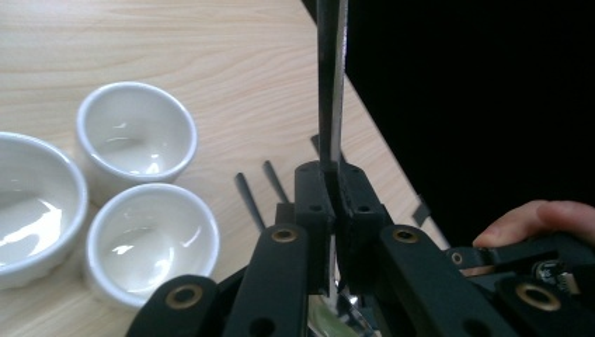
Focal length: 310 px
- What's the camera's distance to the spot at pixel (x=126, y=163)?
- Somewhere near 21.8 cm.
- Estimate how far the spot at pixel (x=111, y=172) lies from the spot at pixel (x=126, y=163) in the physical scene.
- 6.9 cm or so.
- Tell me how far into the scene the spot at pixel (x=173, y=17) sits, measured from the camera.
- It's 30.6 cm away.
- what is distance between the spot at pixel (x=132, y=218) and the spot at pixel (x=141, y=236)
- Straight line: 3.2 cm.
